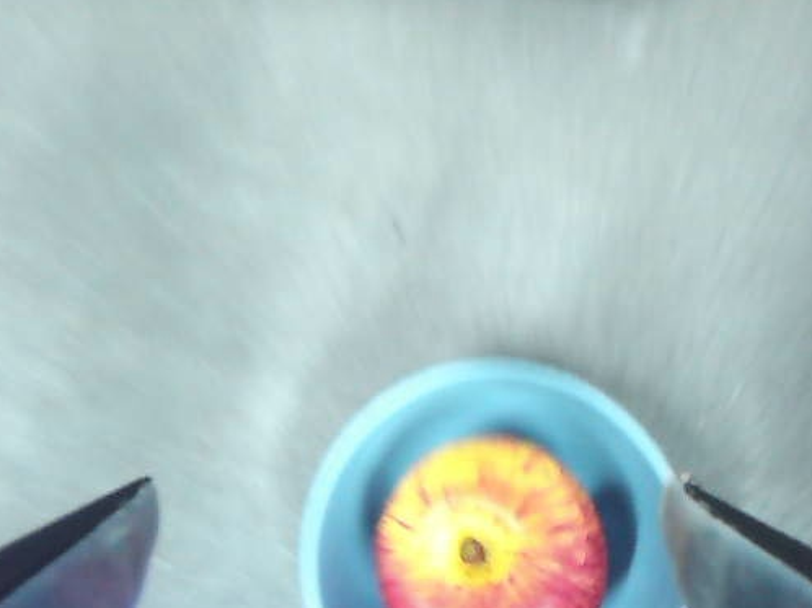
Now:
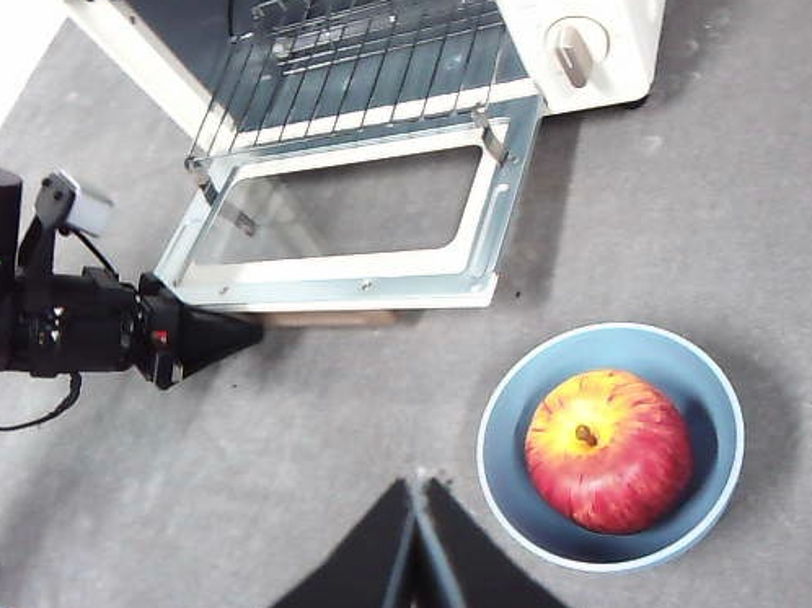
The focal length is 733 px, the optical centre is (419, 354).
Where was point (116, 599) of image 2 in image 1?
out of view
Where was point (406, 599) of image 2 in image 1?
on the gripper
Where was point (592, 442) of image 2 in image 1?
[481, 566]
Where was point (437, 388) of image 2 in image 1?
[262, 354]
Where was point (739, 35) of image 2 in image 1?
out of view
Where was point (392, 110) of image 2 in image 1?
out of view
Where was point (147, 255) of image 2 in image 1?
out of view
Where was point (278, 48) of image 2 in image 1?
out of view
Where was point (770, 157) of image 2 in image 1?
[781, 130]
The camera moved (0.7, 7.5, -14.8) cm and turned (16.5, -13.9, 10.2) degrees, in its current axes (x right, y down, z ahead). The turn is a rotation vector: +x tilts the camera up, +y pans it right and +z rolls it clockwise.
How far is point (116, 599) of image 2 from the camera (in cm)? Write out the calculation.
Match in image 1: out of view, so can't triangulate
Estimated depth ≈ 49.2 cm
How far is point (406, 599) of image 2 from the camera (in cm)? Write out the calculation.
Match in image 1: it moves with the camera, so can't triangulate
Estimated depth ≈ 10.8 cm
